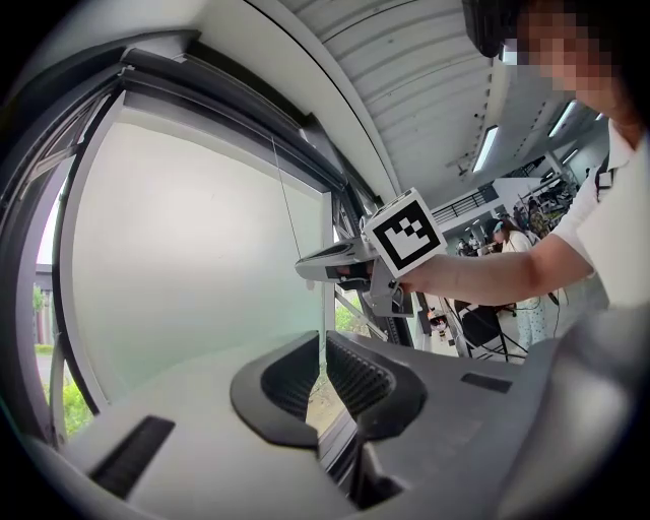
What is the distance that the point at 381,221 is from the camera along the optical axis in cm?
13.8

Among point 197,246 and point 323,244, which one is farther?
point 323,244

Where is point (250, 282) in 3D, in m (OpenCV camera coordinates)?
(-0.200, 0.066, 0.394)

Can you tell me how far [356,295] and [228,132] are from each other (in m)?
0.717

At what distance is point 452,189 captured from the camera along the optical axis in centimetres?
310.8

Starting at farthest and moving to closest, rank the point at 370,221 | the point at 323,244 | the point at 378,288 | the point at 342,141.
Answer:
the point at 342,141 > the point at 323,244 > the point at 378,288 > the point at 370,221

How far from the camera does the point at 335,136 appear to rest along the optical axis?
1.115 metres

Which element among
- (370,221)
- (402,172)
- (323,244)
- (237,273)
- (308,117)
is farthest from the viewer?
(402,172)

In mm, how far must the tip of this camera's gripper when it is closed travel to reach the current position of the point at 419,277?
131

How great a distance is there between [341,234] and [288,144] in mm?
411

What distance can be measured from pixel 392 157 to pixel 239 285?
2.453 meters

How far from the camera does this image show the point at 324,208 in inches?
27.20

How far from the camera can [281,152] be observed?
40.4cm

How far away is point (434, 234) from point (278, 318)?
0.473 meters

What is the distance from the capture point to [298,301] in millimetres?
544

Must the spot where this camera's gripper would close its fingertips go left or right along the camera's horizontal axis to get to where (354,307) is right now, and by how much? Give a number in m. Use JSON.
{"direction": "right", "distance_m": 0.125}

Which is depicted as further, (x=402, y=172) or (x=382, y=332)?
(x=402, y=172)

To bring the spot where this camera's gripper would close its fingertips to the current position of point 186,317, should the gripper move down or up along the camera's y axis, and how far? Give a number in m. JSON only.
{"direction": "down", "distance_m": 0.073}

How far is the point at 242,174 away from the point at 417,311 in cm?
228.6

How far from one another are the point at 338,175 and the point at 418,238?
596 mm

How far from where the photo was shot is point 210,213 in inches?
12.22

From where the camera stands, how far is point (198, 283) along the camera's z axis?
0.929ft

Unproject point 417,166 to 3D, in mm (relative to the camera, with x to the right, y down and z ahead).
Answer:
(1590, -1567, 2119)

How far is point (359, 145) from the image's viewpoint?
1.271 meters

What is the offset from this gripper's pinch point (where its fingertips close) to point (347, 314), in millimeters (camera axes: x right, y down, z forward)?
(100, 197, 550)

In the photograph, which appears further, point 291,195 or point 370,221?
point 291,195

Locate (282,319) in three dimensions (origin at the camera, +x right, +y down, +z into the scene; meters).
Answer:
(-0.135, 0.201, 0.477)
